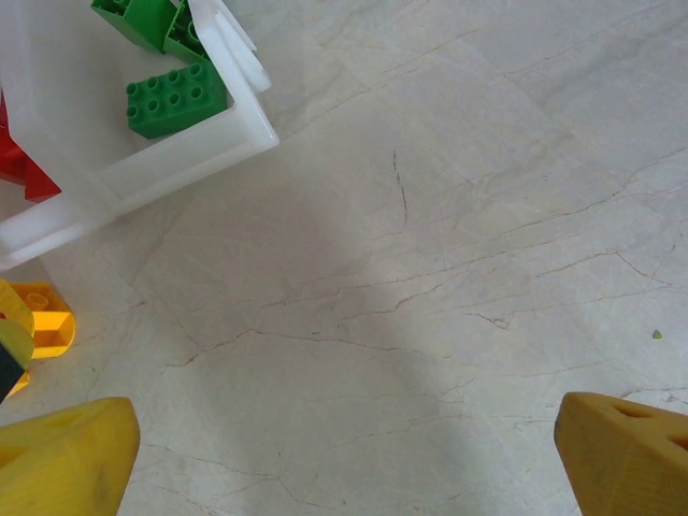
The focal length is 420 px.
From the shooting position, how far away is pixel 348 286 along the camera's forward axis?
24.3cm

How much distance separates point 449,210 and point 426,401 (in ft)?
0.340

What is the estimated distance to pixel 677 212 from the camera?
0.656ft

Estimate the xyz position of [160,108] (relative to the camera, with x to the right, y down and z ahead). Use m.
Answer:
(-0.114, -0.097, 0.268)

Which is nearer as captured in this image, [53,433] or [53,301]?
[53,433]

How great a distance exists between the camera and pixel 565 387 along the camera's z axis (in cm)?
20.4

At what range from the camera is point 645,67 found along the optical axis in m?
0.213

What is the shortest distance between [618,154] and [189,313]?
0.853ft

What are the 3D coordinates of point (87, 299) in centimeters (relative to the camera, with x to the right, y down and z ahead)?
(-17.8, 2.8, 29.8)

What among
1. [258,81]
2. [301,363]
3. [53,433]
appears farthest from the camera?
[258,81]

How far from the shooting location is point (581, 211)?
0.697ft

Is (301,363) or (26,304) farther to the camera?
(26,304)

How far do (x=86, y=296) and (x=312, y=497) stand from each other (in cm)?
20.7

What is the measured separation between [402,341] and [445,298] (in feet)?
0.108

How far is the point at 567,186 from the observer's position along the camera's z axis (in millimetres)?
216

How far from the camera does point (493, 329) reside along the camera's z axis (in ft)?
0.713

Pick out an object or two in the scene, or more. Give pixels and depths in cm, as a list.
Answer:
- green bricks (177,99): 26.8 cm

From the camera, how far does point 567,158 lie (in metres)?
0.218
